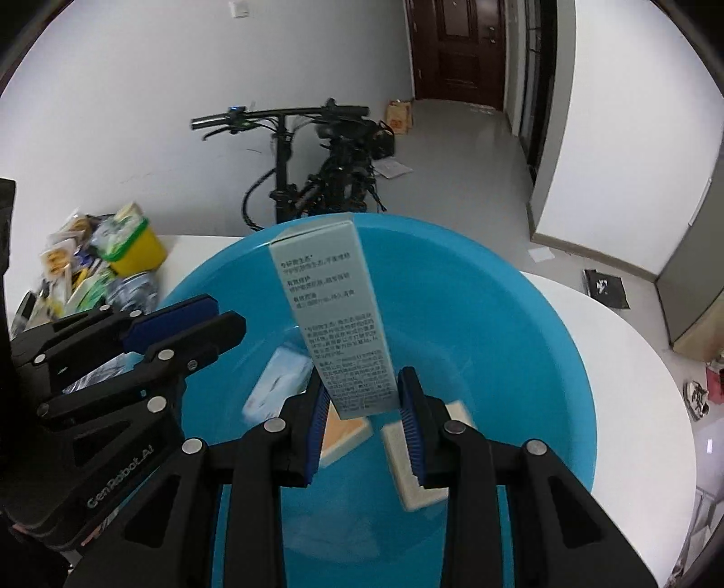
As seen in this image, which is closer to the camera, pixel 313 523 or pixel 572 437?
pixel 572 437

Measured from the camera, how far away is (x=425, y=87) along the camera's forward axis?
283.9 cm

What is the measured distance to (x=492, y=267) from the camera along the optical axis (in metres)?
0.182

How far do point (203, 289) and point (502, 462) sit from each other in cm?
24.7

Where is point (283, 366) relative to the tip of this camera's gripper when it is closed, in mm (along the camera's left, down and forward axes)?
(70, 21, 109)

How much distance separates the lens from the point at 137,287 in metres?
0.324

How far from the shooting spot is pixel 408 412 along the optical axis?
0.092 meters

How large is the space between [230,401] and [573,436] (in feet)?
0.911

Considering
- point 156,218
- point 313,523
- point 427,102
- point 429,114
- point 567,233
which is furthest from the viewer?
point 427,102

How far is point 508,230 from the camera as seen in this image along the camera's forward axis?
1.360 meters

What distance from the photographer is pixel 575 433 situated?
0.349 feet

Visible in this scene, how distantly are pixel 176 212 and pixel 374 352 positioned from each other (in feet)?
3.109

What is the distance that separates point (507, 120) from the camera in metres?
2.449

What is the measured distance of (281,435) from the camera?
0.073 meters

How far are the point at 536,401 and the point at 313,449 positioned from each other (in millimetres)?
143

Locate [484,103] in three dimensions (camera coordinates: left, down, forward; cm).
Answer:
(-163.9, -261.4, 269.8)

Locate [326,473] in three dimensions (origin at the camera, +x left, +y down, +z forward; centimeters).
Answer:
(2.8, 14.3, 20.0)

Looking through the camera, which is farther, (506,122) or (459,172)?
(506,122)

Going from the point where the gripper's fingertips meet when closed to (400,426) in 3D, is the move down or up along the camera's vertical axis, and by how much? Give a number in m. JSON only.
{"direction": "down", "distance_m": 0.042}

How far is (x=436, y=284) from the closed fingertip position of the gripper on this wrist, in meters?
0.117

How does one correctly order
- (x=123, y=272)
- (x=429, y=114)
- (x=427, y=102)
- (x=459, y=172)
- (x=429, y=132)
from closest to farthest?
(x=123, y=272) → (x=459, y=172) → (x=429, y=132) → (x=429, y=114) → (x=427, y=102)

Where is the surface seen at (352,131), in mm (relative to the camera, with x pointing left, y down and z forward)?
(36, -760, 1071)

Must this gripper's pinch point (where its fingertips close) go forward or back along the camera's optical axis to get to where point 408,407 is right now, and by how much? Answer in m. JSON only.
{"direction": "back", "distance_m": 0.036}

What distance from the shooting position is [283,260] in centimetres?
8.0

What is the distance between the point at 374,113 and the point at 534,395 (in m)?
2.535

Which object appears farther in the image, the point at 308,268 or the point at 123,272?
the point at 123,272

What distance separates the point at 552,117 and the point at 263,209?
149.8 centimetres
